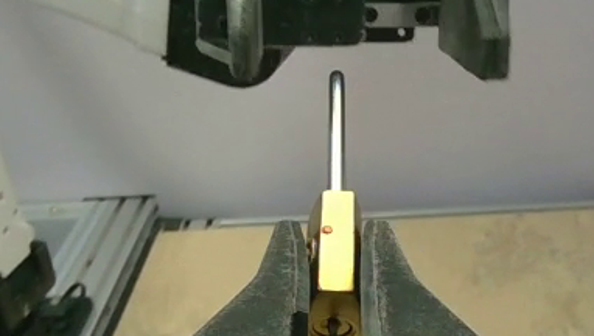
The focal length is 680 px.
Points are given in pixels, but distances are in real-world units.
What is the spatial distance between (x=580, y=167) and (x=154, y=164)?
53.7 cm

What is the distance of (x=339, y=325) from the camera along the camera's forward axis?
130mm

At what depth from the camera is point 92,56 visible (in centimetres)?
80.5

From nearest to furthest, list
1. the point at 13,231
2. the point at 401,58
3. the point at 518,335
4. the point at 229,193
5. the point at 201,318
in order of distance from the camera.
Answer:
the point at 13,231 → the point at 518,335 → the point at 201,318 → the point at 401,58 → the point at 229,193

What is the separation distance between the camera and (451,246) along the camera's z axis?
2.458ft

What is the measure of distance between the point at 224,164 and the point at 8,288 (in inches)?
13.54

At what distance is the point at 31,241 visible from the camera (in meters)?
0.595

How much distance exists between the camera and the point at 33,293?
600mm

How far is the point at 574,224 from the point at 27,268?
0.570 metres

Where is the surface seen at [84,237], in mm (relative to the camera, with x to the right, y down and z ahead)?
(-259, 85, 850)

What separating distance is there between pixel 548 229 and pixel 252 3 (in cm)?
65.1

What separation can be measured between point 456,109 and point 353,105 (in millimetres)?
122

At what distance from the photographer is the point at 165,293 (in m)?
0.755

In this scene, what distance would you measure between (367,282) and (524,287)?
62.3 centimetres

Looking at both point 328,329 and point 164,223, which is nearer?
point 328,329

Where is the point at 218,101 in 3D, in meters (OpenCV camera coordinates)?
(-0.093, -0.079, 0.820)

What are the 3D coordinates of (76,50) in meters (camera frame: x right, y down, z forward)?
(-0.255, -0.137, 0.804)

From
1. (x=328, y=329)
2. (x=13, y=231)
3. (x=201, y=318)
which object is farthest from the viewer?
(x=201, y=318)

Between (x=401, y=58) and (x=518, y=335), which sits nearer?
(x=518, y=335)

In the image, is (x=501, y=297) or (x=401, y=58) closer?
(x=501, y=297)

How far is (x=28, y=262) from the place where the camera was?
0.590 m

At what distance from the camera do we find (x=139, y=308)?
73.8 cm

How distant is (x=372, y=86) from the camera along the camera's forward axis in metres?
0.788
